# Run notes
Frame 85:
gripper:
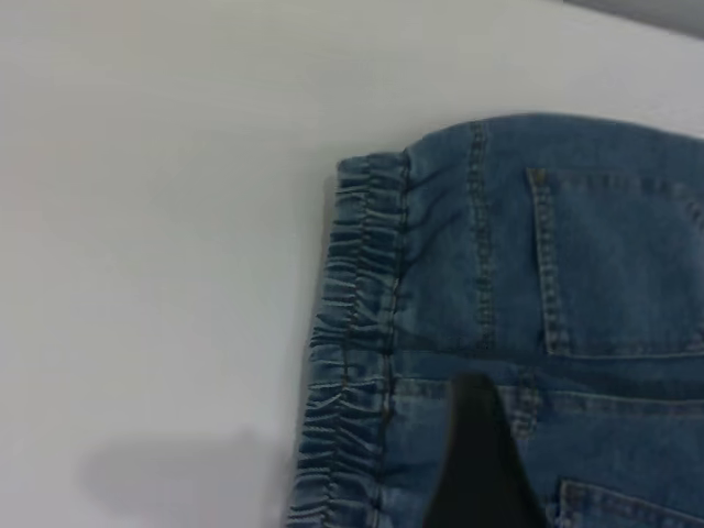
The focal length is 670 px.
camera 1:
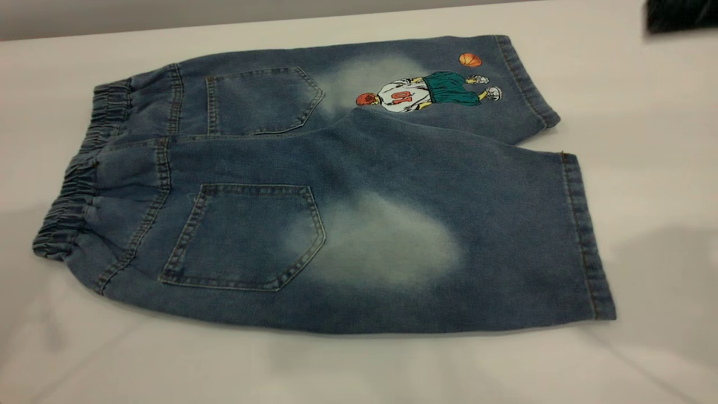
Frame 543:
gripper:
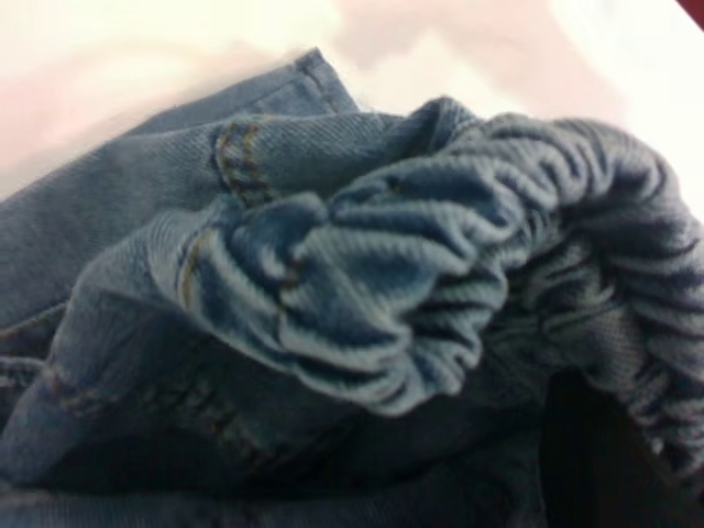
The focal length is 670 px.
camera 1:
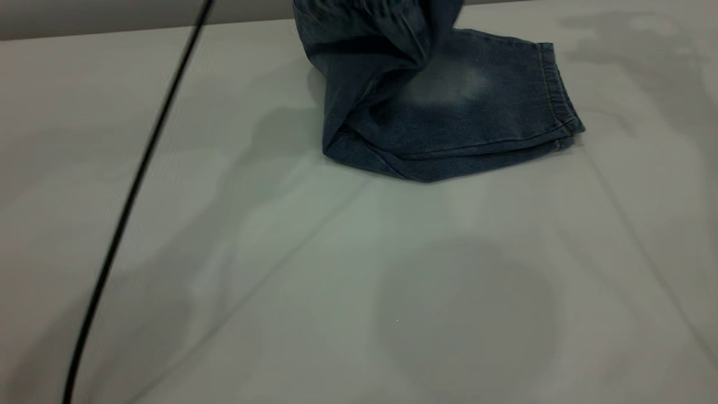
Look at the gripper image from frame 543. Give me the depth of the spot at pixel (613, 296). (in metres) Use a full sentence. The camera's distance to the spot at pixel (613, 296) comes out to 0.106 meters.
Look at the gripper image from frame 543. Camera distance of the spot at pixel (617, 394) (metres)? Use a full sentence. The image puts the spot at pixel (617, 394) at a depth of 0.111 meters.
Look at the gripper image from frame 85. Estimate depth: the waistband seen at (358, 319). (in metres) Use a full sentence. The estimated depth of the waistband seen at (358, 319) from the camera is 0.356 meters.
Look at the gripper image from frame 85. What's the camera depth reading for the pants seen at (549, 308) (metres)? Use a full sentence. Seen from the camera, the pants seen at (549, 308) lie at a depth of 0.390 meters.
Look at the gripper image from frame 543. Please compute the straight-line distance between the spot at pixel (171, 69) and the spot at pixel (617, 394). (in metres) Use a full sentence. The distance separating the spot at pixel (171, 69) and the spot at pixel (617, 394) is roughly 0.275 meters.
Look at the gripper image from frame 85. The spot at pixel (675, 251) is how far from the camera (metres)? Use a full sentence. In camera coordinates, the spot at pixel (675, 251) has a depth of 0.428 meters.
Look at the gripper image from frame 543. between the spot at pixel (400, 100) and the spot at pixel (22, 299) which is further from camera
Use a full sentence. Between the spot at pixel (400, 100) and the spot at pixel (22, 299), the one lying at greater depth is the spot at pixel (400, 100).
